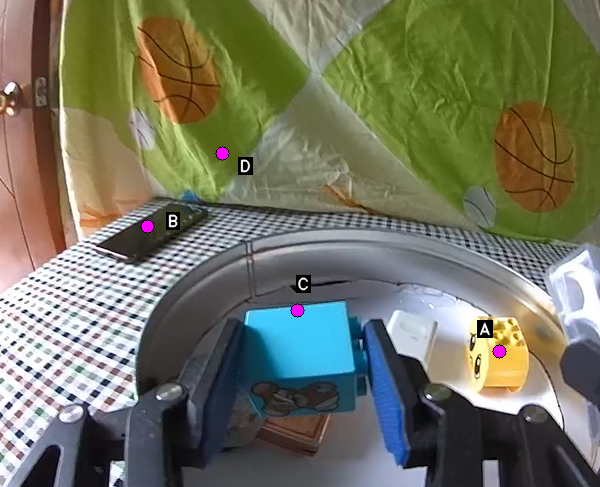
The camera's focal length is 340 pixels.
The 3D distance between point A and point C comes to 0.146 meters.
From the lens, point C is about 0.122 meters away.
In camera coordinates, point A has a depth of 0.180 meters.
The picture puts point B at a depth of 0.408 meters.
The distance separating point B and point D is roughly 0.143 meters.
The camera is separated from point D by 0.449 meters.
